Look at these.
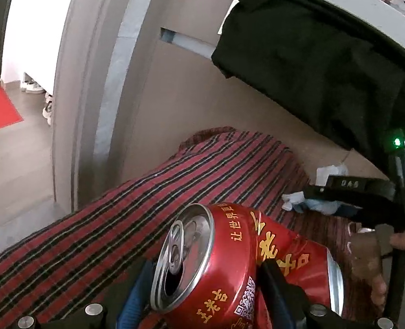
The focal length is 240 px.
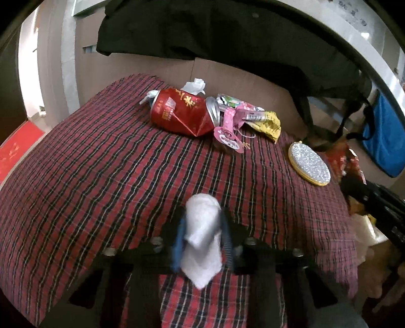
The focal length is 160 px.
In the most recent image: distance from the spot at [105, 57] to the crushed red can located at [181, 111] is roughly 392 mm
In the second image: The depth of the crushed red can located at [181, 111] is 205 mm.
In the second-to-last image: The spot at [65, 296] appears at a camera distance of 118 mm.
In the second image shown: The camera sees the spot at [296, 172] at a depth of 234 mm.
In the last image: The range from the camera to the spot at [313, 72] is 199 mm.
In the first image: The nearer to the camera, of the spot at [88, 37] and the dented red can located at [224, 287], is the dented red can located at [224, 287].
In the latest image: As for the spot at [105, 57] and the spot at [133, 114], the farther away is the spot at [105, 57].
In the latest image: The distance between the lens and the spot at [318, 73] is 196 mm.
